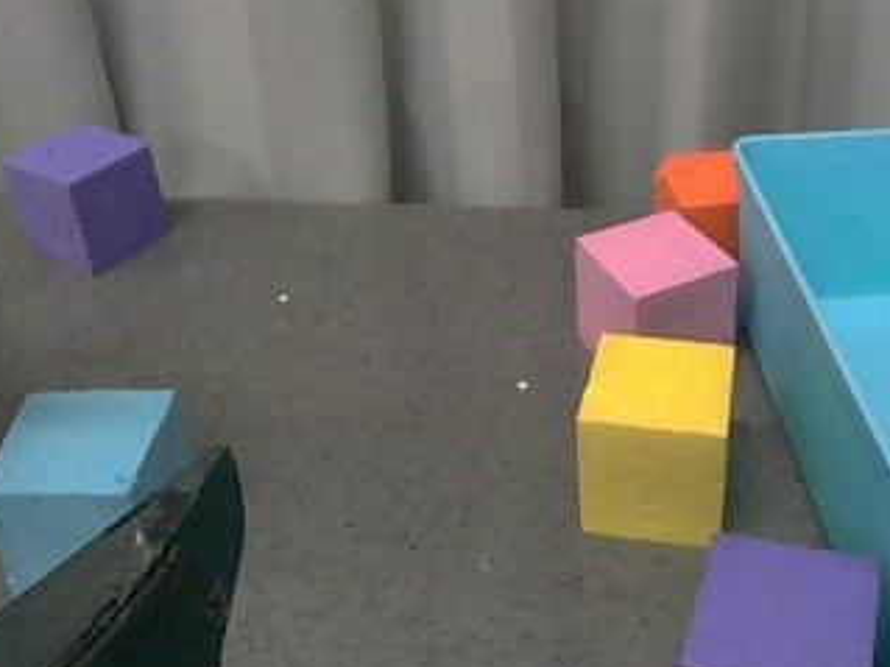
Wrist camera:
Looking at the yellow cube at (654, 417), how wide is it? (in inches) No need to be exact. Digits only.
2
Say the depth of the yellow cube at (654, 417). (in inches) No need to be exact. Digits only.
17
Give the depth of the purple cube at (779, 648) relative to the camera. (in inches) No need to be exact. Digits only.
14
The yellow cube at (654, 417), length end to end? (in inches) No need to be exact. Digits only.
3
